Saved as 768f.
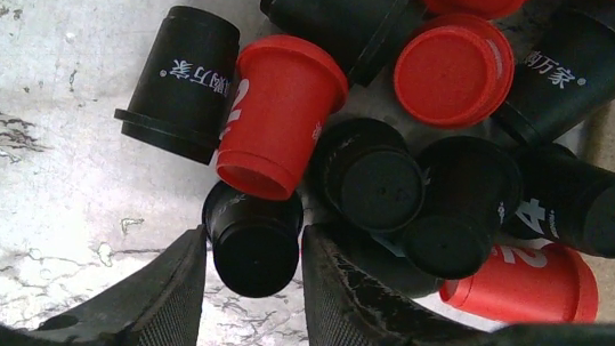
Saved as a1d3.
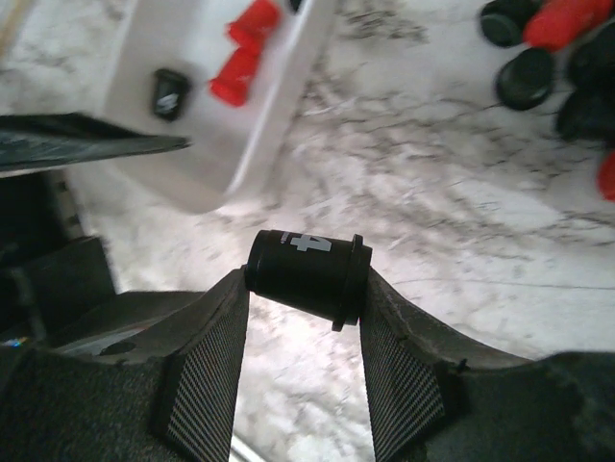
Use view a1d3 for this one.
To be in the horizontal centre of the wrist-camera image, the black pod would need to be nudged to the right.
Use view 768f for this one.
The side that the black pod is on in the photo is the left.
